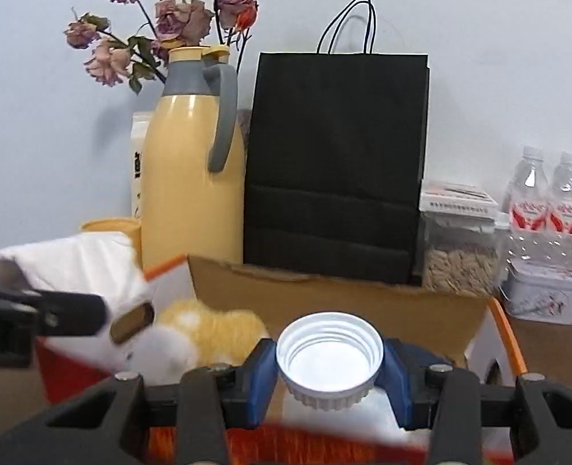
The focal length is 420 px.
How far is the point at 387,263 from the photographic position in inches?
22.14

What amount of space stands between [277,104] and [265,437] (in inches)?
19.23

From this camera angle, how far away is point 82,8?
2.727 feet

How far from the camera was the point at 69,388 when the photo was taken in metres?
0.248

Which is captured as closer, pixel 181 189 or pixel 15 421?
pixel 15 421

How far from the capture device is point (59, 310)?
0.139 m

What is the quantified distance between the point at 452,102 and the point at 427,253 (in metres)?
0.245

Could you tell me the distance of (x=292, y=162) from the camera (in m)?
0.598

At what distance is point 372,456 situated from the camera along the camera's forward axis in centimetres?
18.2

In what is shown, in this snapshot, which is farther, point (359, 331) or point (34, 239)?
point (34, 239)

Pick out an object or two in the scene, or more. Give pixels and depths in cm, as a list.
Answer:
- white lid [329,358]: 14.0 cm

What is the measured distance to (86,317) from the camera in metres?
0.152

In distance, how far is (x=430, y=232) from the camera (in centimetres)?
52.7

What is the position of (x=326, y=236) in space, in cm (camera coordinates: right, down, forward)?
(5.7, 0.5, 59.1)

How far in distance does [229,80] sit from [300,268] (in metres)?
0.287

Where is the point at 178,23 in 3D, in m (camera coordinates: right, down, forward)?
(-0.149, -0.279, 0.508)

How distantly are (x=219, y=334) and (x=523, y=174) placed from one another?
49.6 centimetres

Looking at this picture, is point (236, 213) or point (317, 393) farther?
point (236, 213)
